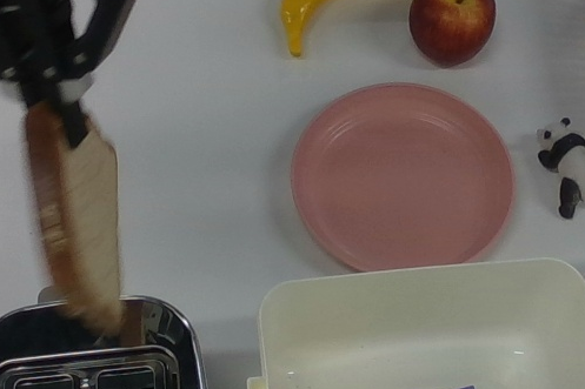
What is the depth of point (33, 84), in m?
0.531
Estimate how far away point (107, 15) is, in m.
0.491
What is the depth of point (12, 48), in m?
0.512
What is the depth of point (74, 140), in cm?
54.3
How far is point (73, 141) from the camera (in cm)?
54.3
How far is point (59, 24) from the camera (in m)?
0.508
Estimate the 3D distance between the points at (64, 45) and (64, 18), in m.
0.017
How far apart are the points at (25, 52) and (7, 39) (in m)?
0.022
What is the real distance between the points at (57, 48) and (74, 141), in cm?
5.4
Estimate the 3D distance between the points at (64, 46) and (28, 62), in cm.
2.0
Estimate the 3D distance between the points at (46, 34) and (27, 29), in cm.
0.9
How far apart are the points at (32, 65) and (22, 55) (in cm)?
0.7
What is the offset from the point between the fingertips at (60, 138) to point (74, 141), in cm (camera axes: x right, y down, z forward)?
0.9, 0.3, -0.8
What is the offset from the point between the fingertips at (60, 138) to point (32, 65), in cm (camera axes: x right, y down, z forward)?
-0.9, -3.5, -2.0
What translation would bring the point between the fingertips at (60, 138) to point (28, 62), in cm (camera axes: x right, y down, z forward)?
-1.0, -3.5, -2.3
